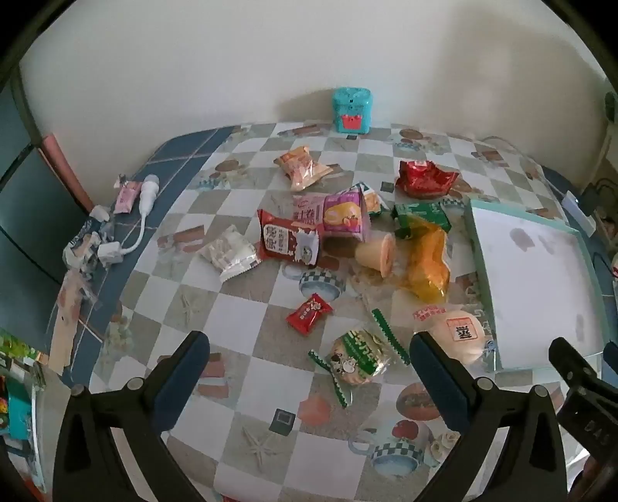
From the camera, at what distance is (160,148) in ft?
1.882

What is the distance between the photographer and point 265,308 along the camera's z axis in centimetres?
25.8

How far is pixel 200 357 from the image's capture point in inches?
3.49

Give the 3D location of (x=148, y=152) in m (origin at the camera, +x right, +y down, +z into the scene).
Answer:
(-0.587, -0.416, 0.651)

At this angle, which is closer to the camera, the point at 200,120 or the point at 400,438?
the point at 400,438

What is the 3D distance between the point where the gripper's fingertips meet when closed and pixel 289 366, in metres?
0.112

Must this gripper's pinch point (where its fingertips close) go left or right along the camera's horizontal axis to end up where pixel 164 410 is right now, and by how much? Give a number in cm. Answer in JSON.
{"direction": "left", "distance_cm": 4.8}

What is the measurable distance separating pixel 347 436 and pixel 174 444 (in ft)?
0.617

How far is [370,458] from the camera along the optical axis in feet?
0.522

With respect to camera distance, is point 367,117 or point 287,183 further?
point 367,117

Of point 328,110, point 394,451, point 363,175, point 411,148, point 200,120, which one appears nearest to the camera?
point 394,451

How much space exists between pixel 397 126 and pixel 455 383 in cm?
54.5

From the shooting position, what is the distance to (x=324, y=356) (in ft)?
0.729

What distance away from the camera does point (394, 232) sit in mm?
293

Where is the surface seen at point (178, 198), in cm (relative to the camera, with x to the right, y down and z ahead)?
(-24.8, -12.9, 39.4)

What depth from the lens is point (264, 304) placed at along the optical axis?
26.0 centimetres

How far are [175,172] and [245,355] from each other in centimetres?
45.6

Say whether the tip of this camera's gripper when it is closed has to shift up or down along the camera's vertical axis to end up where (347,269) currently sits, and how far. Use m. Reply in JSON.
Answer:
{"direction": "up", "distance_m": 0.030}

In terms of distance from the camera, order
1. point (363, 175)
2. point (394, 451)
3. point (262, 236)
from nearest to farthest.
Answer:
point (394, 451), point (262, 236), point (363, 175)

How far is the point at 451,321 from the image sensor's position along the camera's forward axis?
18.0 centimetres

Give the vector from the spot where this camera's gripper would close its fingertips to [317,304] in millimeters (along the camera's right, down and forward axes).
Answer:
(10, 5, 108)

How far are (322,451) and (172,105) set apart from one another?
0.836 metres

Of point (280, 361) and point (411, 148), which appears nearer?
point (280, 361)

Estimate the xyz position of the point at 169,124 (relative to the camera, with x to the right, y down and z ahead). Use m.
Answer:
(-0.435, -0.444, 0.555)

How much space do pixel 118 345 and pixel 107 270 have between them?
5.97 inches

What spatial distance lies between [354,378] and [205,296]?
0.650 feet

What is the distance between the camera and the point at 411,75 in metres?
0.345
